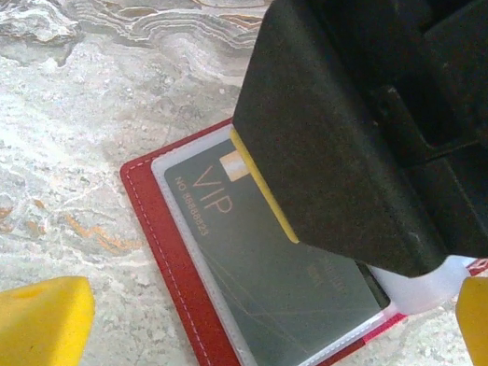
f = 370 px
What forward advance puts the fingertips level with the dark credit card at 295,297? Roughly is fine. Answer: about 3 cm
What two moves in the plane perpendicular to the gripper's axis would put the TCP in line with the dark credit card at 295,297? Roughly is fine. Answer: 1 cm to the right, 3 cm down
